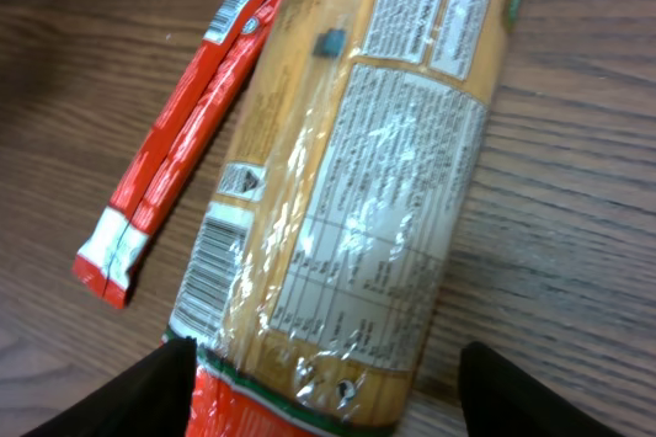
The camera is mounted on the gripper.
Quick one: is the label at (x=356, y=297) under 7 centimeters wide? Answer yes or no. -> yes
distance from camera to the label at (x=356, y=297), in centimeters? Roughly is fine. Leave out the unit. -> 11
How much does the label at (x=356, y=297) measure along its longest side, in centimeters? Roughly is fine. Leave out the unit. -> 8
